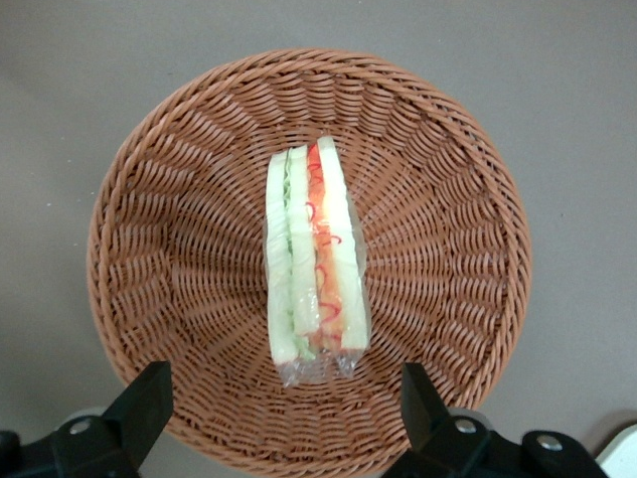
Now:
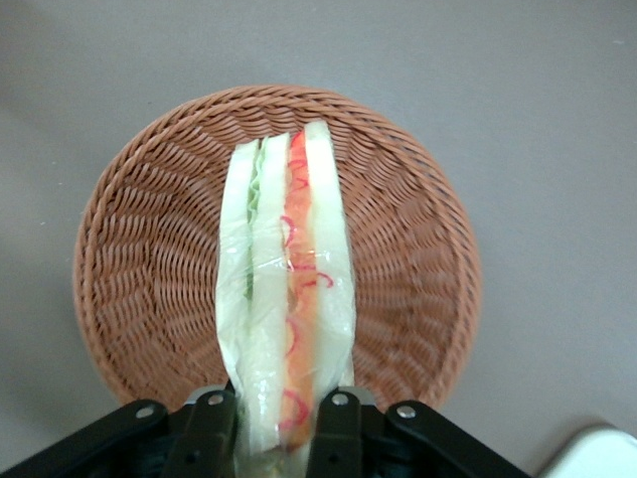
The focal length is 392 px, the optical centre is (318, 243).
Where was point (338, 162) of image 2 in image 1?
[373, 139]
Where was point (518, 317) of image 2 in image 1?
[557, 304]
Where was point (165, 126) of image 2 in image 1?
[194, 92]
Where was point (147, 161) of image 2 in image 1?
[172, 132]
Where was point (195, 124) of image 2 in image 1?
[226, 91]
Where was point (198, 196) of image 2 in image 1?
[223, 174]
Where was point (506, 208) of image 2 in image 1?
[546, 190]
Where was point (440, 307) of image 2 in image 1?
[483, 291]
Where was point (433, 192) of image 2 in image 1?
[482, 165]
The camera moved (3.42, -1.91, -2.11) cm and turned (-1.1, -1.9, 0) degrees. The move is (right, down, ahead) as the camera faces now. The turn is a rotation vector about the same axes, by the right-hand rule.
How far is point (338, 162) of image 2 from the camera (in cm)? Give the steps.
In image 1: (373, 139)
Lens distortion: small
With the camera's turn undone = (373, 139) rotated by (1.1, 1.9, 0) degrees = (387, 130)
Disparity in x = 387 - 338 = 49 px
Pixels from centre = 387 - 318 = 69 px
Depth = (focal length * move right - pixels from centre * move ahead) / disparity = (392 * 3.42 - 69 * (-2.11)) / 49 = (1340.64 - (-145.59)) / 49 = 1486.23 / 49 = 30.3 cm
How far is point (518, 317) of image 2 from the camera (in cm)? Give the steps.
In image 1: (557, 304)
Lens distortion: small
With the camera's turn undone = (557, 304) rotated by (1.1, 1.9, 0) degrees = (574, 298)
Disparity in x = 574 - 518 = 56 px
Pixels from centre = 574 - 318 = 256 px
Depth = (focal length * move right - pixels from centre * move ahead) / disparity = (392 * 3.42 - 256 * (-2.11)) / 56 = (1340.64 - (-540.16)) / 56 = 1880.8 / 56 = 33.6 cm
